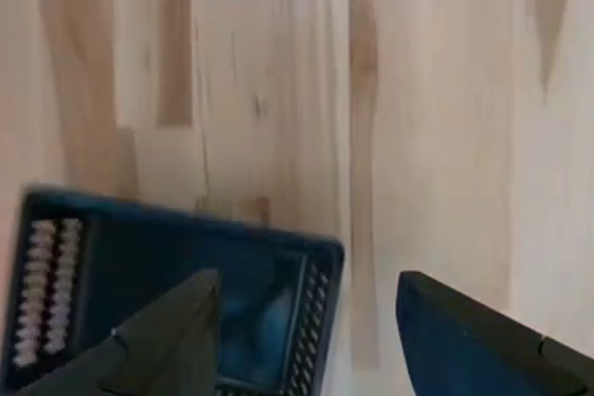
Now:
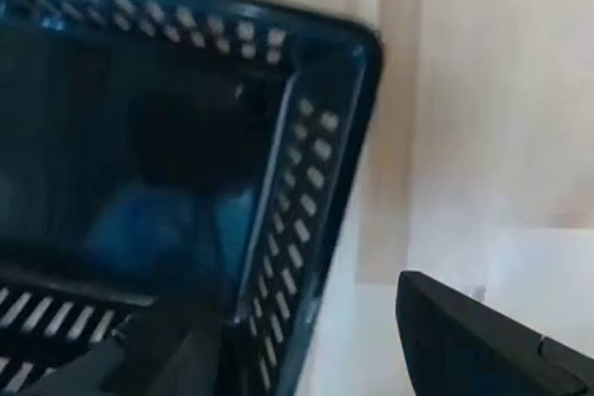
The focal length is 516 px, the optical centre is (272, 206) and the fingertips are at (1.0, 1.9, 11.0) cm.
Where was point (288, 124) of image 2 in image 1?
[305, 278]
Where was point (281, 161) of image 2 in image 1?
[303, 297]
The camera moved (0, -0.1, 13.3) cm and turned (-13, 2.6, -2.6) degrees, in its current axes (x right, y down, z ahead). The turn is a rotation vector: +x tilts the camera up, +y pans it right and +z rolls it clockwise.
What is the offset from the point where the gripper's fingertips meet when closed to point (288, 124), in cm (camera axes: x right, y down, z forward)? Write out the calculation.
In image 1: (305, 278)
Lens distortion: small
Without the rotation = (305, 278) rotated by (13, -2.6, 2.6) degrees = (281, 161)
Disparity in y = 161 - 124 = 37 px
Pixels from centre = 161 - 206 = -45 px
Depth = (focal length · move down - pixels from centre · move ahead) / disparity = (516 · (-0.1) - (-45) · 13.3) / 37 = (-51.6 - (-598.5)) / 37 = 546.9 / 37 = 14.8 cm
Right of the camera = (x - centre x) · depth / focal length = (288 - 272) · 14.8 / 516 = 0.5 cm
Down from the camera = (y - centre y) · depth / focal length = (124 - 206) · 14.8 / 516 = -2.4 cm
From the fingertips = (right, down, depth) - fingertips = (0.5, -2.4, 14.8) - (1.0, 1.9, 11.0) = (-0.5, -4.3, 3.8) cm
Is that point where the fingertips would close? no
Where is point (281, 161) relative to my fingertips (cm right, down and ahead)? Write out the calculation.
In image 1: (303, 297)
Lens distortion: small, but there's too little parallax to triangulate reliably
Depth ≈ 15.5 cm
Right of the camera = (x - centre x) · depth / focal length = (281 - 272) · 15.5 / 516 = 0.3 cm
Down from the camera = (y - centre y) · depth / focal length = (161 - 206) · 15.5 / 516 = -1.4 cm
From the fingertips = (right, down, depth) - fingertips = (0.3, -1.4, 15.5) - (1.0, 1.9, 11.0) = (-0.7, -3.3, 4.5) cm
Is that point where the fingertips would close? no
